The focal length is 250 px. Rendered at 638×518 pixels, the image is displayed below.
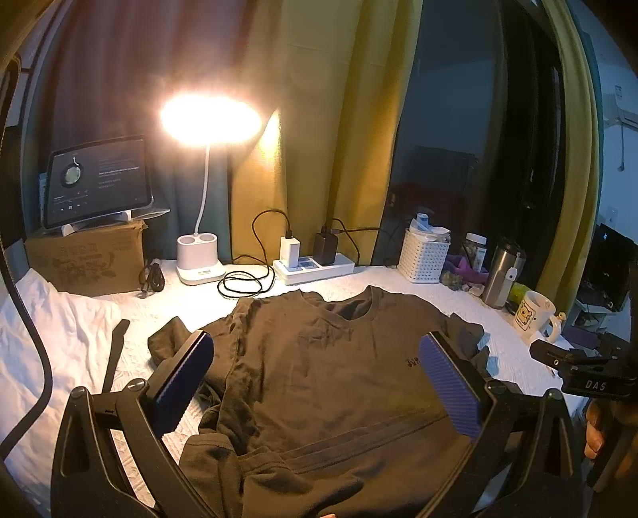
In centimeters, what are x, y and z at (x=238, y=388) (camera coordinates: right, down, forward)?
(-8.7, 13.6, 23.3)

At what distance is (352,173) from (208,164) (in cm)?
31.1

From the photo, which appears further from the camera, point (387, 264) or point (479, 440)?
point (387, 264)

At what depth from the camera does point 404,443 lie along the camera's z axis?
0.697ft

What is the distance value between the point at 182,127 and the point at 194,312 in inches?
12.84

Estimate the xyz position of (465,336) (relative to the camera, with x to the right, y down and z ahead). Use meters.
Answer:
(0.266, 0.131, 0.369)

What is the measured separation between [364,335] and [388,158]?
35.0 cm

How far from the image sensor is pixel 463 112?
636 mm

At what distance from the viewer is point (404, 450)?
0.670ft

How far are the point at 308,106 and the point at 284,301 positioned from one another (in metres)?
0.387

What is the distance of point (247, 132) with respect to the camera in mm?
396

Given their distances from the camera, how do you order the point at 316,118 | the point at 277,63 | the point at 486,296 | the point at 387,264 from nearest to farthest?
the point at 277,63 < the point at 316,118 < the point at 486,296 < the point at 387,264

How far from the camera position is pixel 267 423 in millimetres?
225

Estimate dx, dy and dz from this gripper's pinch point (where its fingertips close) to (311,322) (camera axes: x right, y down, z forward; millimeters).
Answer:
(-10, 59, 253)

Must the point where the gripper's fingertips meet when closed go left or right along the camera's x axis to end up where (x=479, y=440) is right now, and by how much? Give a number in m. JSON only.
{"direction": "right", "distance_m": 0.042}

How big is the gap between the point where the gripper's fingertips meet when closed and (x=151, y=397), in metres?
0.091

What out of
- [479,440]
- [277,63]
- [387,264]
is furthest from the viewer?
[387,264]

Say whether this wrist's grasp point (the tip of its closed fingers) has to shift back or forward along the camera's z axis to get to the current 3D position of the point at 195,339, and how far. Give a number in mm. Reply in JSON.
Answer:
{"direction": "back", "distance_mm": 38}

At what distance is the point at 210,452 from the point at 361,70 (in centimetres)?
65.1

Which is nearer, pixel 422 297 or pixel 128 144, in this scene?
pixel 128 144

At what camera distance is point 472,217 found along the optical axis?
81.4 cm

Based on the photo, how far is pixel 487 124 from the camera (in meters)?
0.732

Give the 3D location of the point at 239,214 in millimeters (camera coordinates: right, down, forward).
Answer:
(-169, -106, 508)

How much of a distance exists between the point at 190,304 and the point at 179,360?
0.361m

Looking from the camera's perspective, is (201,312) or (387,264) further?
(387,264)

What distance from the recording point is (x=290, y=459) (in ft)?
0.617

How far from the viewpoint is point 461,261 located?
0.580 m
